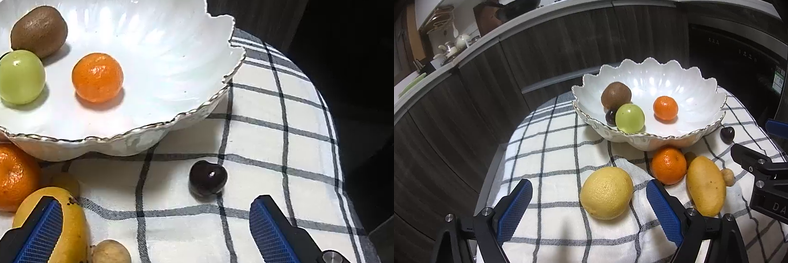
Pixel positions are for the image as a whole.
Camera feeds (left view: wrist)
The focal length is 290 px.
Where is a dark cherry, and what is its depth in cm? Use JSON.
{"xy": [208, 178], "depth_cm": 20.5}
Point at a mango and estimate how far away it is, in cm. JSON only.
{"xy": [69, 248], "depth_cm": 14.7}
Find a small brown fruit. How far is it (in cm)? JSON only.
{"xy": [110, 261], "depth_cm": 15.4}
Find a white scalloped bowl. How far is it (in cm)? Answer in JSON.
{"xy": [179, 31], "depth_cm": 32.4}
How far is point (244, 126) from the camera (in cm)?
27.5
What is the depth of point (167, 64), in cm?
31.3
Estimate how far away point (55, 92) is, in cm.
26.5
